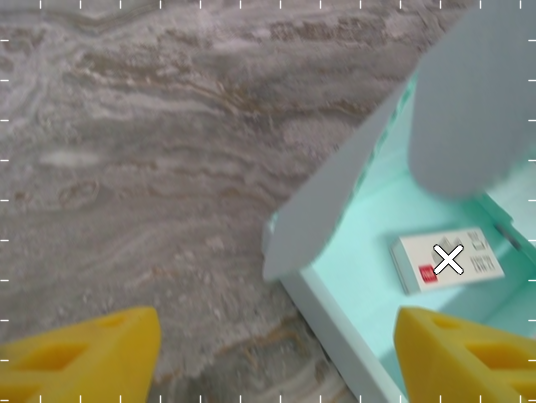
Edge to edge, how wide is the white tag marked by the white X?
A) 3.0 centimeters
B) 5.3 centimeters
A
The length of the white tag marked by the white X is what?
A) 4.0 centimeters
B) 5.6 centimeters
B
